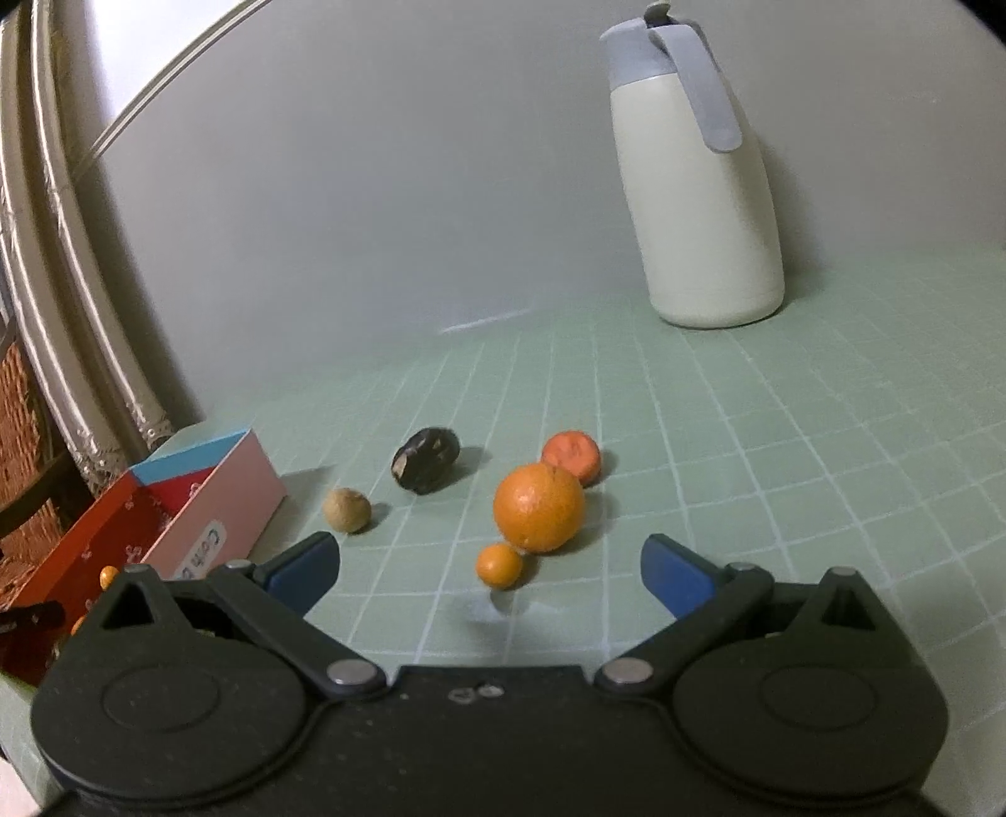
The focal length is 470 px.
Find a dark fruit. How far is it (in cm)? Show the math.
Pixel: (426, 459)
Endpoints: (402, 488), (447, 428)
Size in the image = √((447 − 402)² + (488 − 428)²) = 75 px
Real size ≈ 4.4 cm
Distance = focal length × real size ÷ size in the image = 470 × 4.4 ÷ 75 = 27.6 cm
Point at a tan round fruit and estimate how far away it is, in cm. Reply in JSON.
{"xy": [346, 511], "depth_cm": 25.2}
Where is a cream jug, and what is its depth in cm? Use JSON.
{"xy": [698, 189], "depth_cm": 29.1}
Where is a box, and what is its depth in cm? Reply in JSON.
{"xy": [208, 503], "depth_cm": 24.3}
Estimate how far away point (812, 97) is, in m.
0.310
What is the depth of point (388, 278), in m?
0.523
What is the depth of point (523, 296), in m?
0.501
